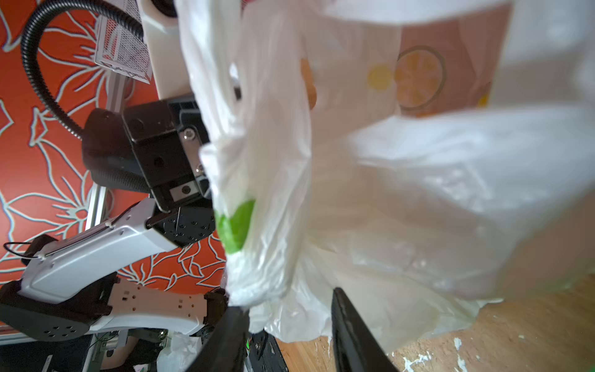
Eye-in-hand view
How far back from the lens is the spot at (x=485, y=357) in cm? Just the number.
17.9
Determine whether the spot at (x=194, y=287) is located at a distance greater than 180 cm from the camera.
No.
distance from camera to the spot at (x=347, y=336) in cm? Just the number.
7.0
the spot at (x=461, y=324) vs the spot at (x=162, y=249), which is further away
spot at (x=162, y=249)
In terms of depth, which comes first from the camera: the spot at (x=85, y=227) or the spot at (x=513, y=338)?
spot at (x=513, y=338)
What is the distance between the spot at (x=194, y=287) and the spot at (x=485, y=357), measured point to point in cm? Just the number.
86.5
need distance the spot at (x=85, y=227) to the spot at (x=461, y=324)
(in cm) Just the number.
86.5
